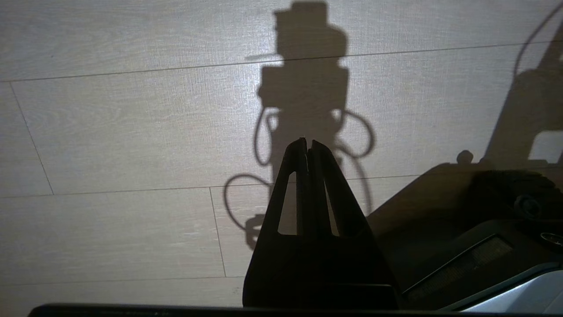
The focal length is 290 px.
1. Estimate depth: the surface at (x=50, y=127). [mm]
~468 millimetres
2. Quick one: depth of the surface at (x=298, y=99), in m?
~0.439 metres
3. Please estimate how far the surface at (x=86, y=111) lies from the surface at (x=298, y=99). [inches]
~13.3 inches
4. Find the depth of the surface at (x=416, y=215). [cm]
~50.3 centimetres
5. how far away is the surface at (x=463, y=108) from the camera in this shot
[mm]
~438 millimetres
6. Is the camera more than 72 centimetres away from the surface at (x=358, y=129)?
No
